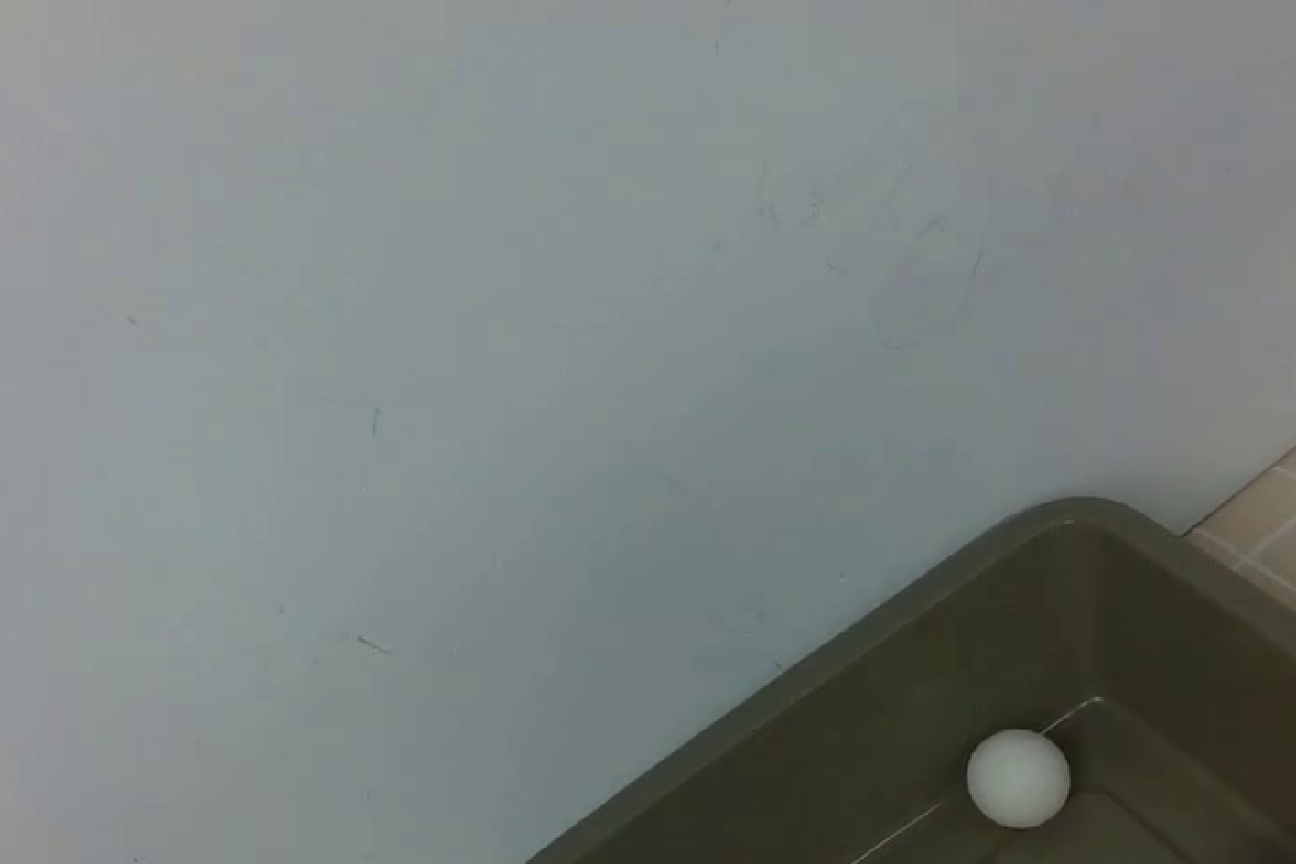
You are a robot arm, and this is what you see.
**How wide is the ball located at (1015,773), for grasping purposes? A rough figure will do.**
The ball located at (1015,773): about 4 cm.

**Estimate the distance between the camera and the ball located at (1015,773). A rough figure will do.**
Close to 66 cm.

